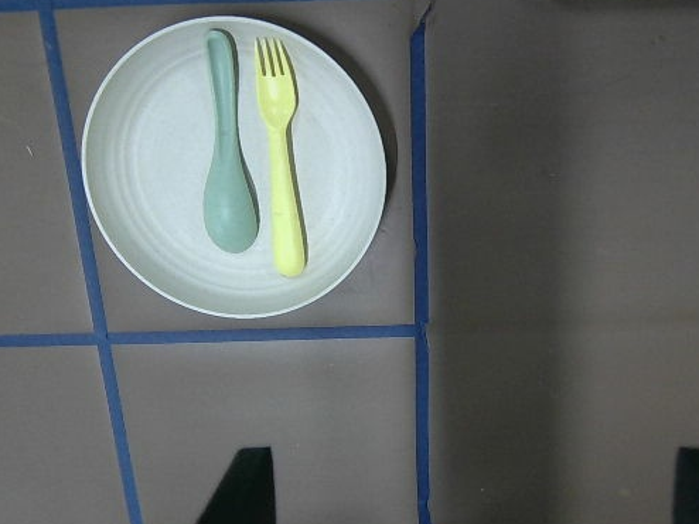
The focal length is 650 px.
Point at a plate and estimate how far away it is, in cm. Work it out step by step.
Position in the image: (149, 129)
Edge pixels: (124, 57), (344, 277)
Span in the image = √((344 - 124)² + (277 - 57)²) = 311 px
Physical span ≈ 20.1 cm
Distance = focal length × physical span / span in the image = 650 × 20.1 / 311 = 42.0 cm
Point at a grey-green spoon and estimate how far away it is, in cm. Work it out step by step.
Position in the image: (229, 211)
Edge pixels: (231, 40), (231, 251)
Span in the image = 251 - 40 = 211 px
Physical span ≈ 14.2 cm
Distance = focal length × physical span / span in the image = 650 × 14.2 / 211 = 43.7 cm
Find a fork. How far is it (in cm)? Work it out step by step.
Position in the image: (278, 95)
Edge pixels: (273, 40), (287, 275)
Span in the image = √((287 - 273)² + (275 - 40)²) = 235 px
Physical span ≈ 15.9 cm
Distance = focal length × physical span / span in the image = 650 × 15.9 / 235 = 44.0 cm
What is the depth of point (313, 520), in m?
0.547
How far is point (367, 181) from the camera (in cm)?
45.4
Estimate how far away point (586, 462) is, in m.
0.530
